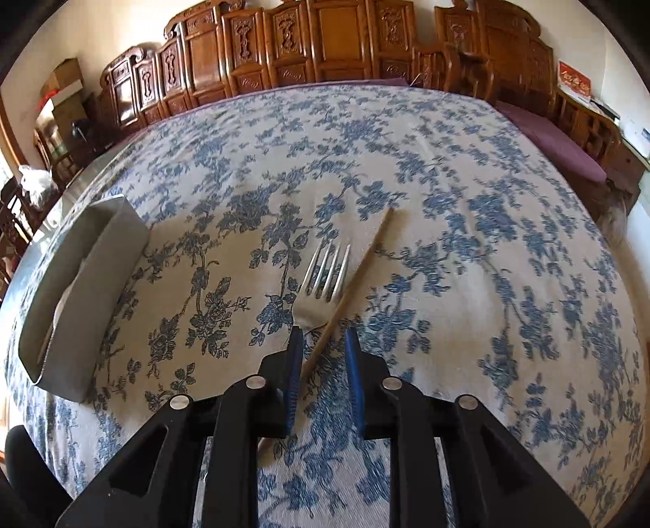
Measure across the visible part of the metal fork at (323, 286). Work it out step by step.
Real size ≈ 2.8 cm
Endpoints: (304, 278), (341, 294)
Size in pixels = √((341 − 304)² + (294 − 278)²) = 40 px
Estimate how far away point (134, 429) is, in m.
0.11
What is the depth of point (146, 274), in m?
0.19
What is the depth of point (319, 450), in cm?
10.8
